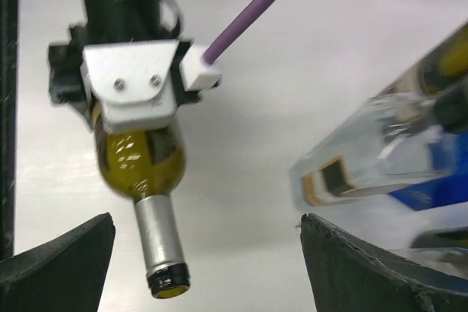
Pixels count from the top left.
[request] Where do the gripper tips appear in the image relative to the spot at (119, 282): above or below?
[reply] above
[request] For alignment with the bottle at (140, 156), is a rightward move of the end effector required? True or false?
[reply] false
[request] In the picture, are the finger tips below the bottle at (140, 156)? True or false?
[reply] true
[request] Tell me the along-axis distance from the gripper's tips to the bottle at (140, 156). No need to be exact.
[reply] 0.08 metres
